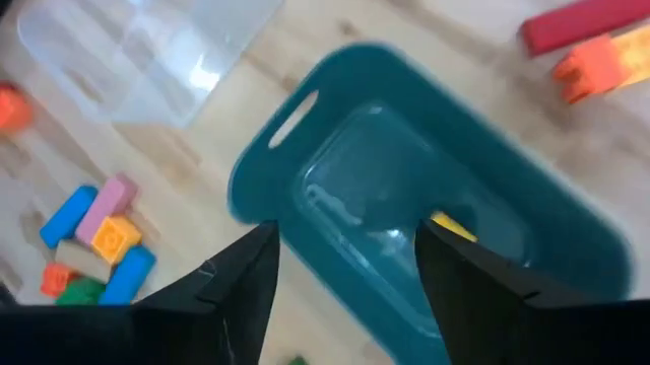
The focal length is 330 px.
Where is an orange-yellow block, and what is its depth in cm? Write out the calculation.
Position in the image: (118, 236)
Endpoints: (100, 224), (127, 250)
Size in pixels = √((127 − 100)² + (250 − 224)²) = 37 px
Actual size ≈ 3.7 cm
Distance = focal length × actual size ÷ size in pixels = 330 × 3.7 ÷ 37 = 33.0 cm
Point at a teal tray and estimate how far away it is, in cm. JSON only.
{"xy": [389, 156], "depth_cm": 26.4}
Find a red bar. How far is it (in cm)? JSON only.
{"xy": [590, 18], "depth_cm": 21.9}
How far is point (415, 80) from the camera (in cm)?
19.6
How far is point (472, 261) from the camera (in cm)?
7.5
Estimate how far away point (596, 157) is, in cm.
22.9
